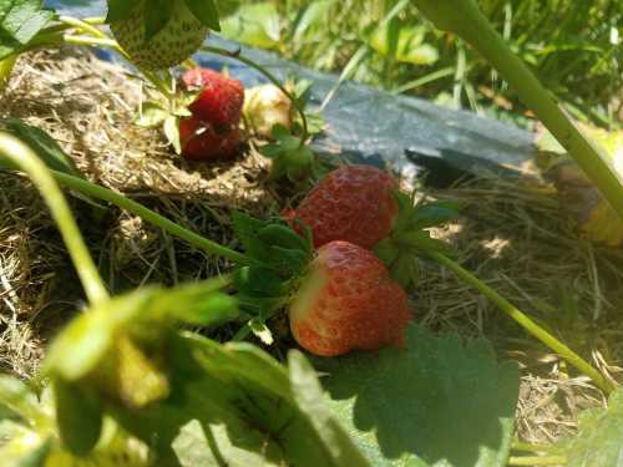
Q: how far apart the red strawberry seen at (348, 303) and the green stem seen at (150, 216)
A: About 6.3 centimeters
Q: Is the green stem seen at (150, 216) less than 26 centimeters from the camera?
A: No
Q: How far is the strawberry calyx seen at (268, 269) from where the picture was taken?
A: About 36.5 centimeters
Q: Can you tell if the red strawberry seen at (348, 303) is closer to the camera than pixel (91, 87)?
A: Yes
